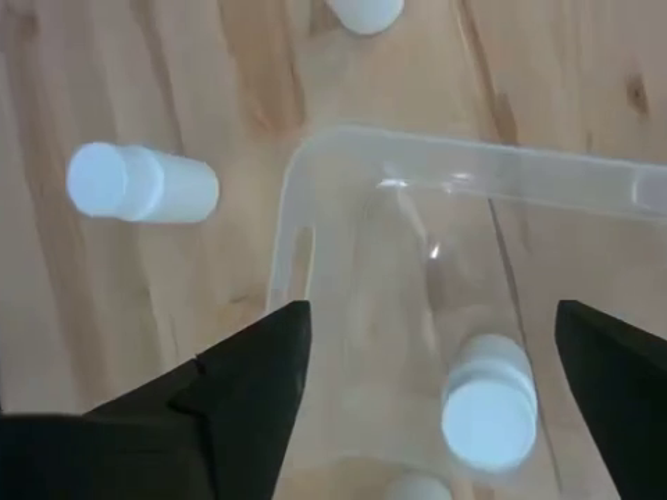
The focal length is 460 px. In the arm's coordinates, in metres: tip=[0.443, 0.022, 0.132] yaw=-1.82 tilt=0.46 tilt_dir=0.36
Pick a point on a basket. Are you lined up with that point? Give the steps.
Basket: pixel (599, 264)
Where the gripper would land: (491, 285)
Error right in the image ~ 0.056 m
Error up in the image ~ 0.012 m
Image right, in the arm's axes = (cos(yaw), sin(yaw)) = (cos(-1.82), sin(-1.82)) = (-0.247, -0.969)
Image up, in the arm's axes = (-sin(yaw), cos(yaw)) = (0.969, -0.247)
Move = error right * image right + error up * image up = 0.056 * (-0.247, -0.969) + 0.012 * (0.969, -0.247) = (-0.002, -0.057) m
Target = tip + move = (0.443, 0.022) + (-0.002, -0.057) = (0.441, -0.035) m
Distance to move = sqrt((-0.002)**2 + (-0.057)**2) = 0.057 m
Lined up (within 0.02 m)? 0.057 >= 0.02, so no
